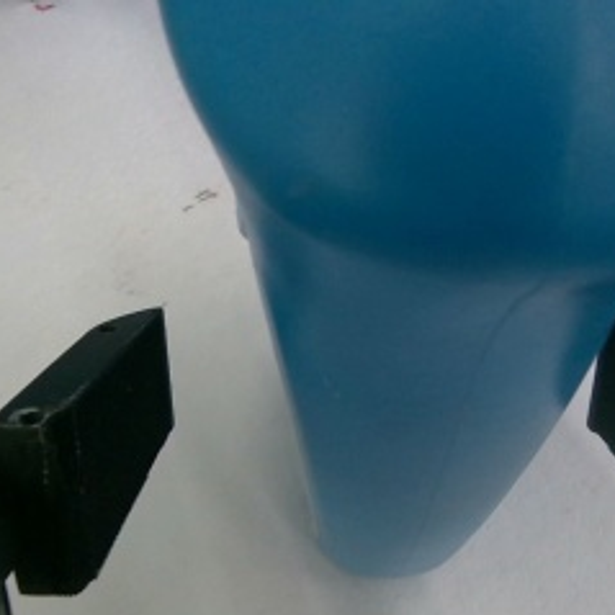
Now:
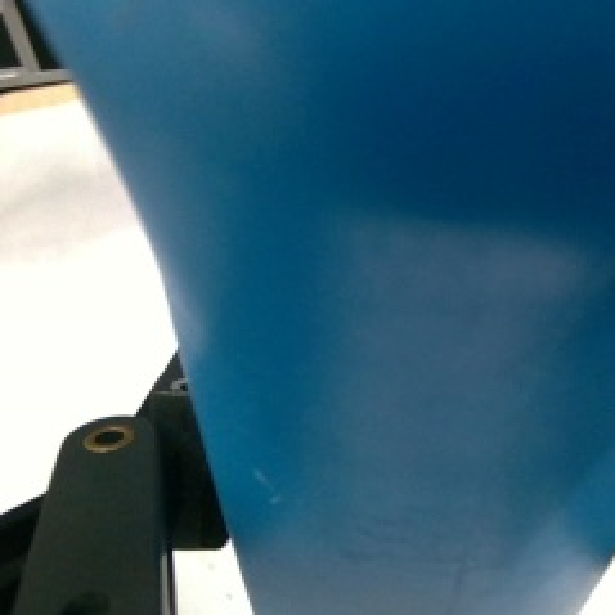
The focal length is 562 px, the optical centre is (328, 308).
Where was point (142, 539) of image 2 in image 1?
on the gripper
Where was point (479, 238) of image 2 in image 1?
moved
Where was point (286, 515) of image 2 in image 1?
on the gripper
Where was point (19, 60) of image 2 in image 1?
out of view
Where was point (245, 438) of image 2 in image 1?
on the gripper
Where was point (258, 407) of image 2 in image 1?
on the gripper
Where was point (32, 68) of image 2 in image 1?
out of view
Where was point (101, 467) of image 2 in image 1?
on the gripper
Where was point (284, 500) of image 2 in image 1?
on the gripper
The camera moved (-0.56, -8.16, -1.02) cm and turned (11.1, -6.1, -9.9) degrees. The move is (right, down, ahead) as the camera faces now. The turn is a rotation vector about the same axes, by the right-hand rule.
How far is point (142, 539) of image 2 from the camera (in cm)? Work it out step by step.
Match in image 1: it moves with the camera, so can't triangulate
Estimated depth ≈ 5.8 cm
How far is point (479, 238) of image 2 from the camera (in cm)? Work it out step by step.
Match in image 1: it moved, so can't triangulate
Estimated depth ≈ 3.7 cm
